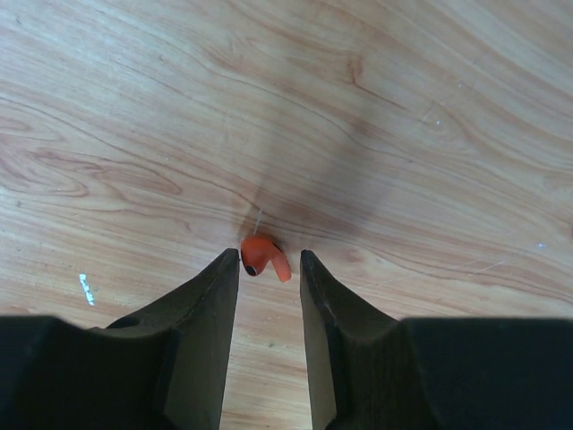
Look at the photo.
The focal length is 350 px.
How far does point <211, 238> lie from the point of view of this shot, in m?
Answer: I'd say 0.154 metres.
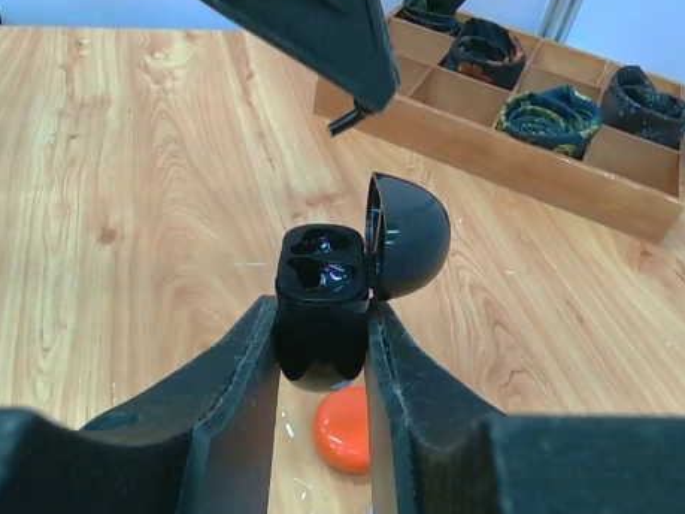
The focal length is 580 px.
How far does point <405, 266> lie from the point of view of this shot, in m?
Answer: I'd say 0.124 metres.
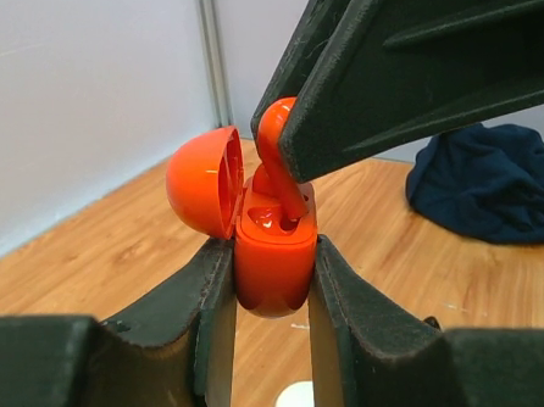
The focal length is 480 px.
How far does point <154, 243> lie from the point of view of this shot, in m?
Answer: I'd say 0.616 metres.
